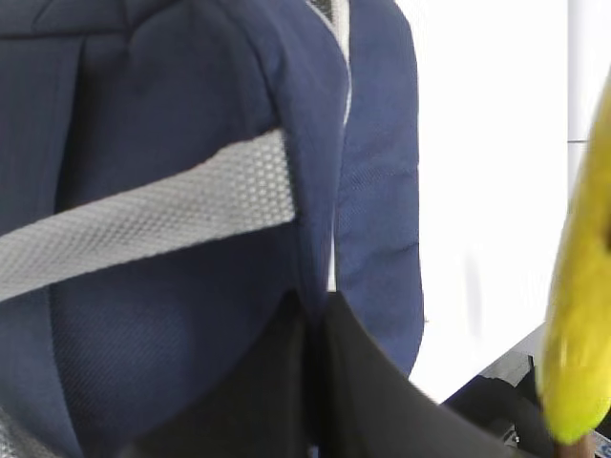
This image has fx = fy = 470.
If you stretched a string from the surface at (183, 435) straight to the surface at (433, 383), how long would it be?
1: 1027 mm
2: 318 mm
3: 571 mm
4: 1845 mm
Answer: 3: 571 mm
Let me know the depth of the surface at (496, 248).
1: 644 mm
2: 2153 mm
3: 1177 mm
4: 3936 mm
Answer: 1: 644 mm
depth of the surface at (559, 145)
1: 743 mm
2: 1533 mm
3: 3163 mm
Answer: 1: 743 mm
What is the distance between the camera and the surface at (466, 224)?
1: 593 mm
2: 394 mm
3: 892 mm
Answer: 1: 593 mm
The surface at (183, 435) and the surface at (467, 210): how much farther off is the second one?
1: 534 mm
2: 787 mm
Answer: 1: 534 mm
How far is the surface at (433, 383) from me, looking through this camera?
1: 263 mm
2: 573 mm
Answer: 2: 573 mm
